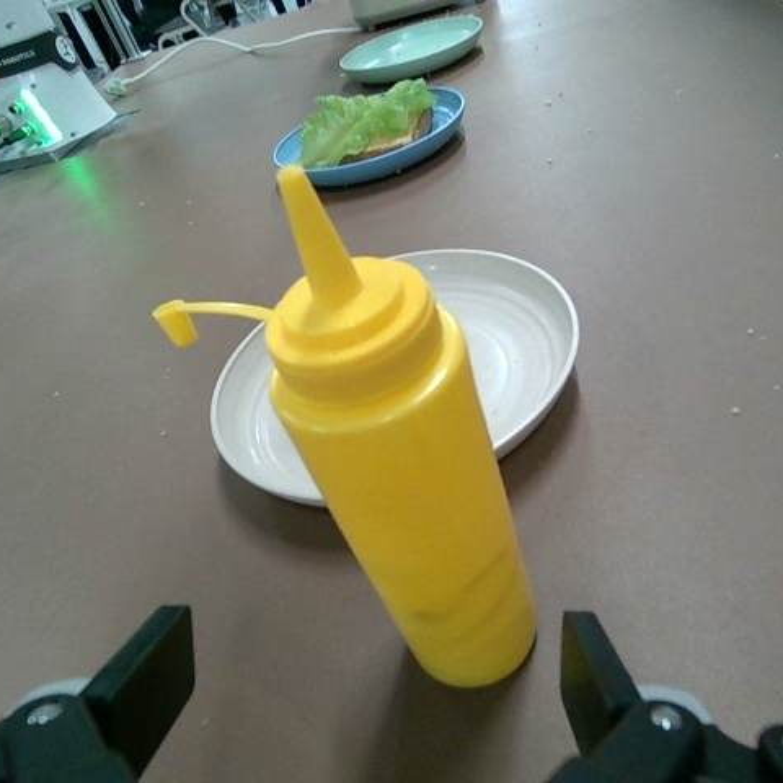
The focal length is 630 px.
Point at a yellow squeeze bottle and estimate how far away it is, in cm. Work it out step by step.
Location: (398, 472)
Edge pixels: (316, 483), (470, 365)
Size in the image = √((470 − 316)² + (483 − 365)²) = 194 px
Actual size ≈ 4.5 cm
Depth = focal length × actual size / size in the image = 630 × 4.5 / 194 = 14.6 cm
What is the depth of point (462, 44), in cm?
78.4
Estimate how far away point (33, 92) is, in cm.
94.9
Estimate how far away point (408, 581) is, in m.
0.169
